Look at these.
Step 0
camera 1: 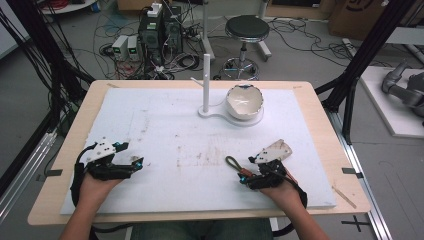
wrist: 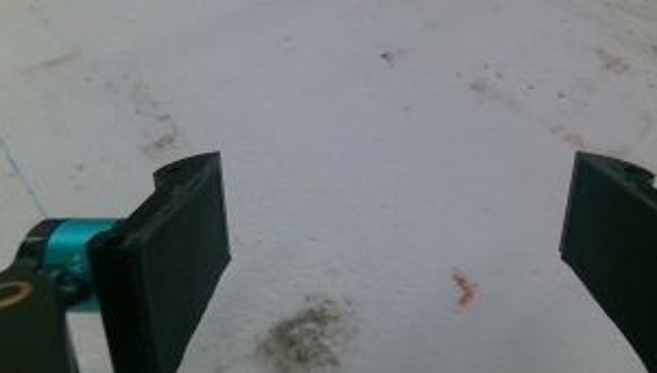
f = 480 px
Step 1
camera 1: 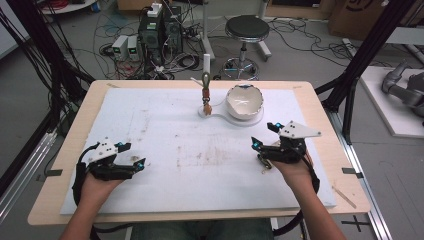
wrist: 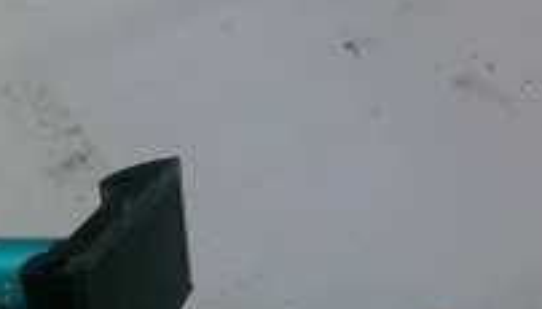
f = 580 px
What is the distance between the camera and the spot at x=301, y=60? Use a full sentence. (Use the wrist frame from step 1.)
In camera coordinates, the spot at x=301, y=60 has a depth of 0.246 metres.
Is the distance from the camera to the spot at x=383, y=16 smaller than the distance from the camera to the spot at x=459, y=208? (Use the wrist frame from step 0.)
no
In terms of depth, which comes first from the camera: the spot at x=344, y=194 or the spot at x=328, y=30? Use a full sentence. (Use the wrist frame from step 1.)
Looking at the spot at x=344, y=194 and the spot at x=328, y=30, the camera sits closer to the spot at x=344, y=194.
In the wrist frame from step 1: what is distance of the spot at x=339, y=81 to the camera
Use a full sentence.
From the lens, the spot at x=339, y=81 is about 0.234 metres away.
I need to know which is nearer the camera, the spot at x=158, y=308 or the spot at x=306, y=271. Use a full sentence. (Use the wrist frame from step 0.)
Between the spot at x=158, y=308 and the spot at x=306, y=271, the one that comes first in depth is the spot at x=158, y=308.
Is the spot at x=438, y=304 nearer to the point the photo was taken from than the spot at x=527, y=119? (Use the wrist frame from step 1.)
yes
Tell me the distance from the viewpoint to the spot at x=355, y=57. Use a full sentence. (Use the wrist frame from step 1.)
By my estimate, the spot at x=355, y=57 is 0.244 metres from the camera.
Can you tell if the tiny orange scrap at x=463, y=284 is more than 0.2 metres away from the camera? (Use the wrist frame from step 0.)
no
